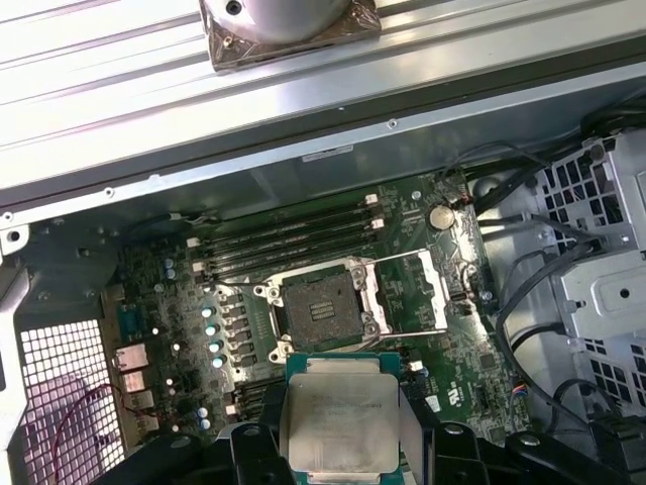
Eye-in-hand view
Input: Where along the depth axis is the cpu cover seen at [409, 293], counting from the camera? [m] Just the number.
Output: 0.329
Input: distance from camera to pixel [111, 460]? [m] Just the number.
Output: 0.271
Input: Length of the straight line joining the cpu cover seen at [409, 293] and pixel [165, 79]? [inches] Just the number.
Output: 11.5
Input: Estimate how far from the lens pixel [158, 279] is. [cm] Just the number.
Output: 33.4
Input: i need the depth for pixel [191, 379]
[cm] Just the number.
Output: 32.6
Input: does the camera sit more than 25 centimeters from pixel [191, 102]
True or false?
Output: true
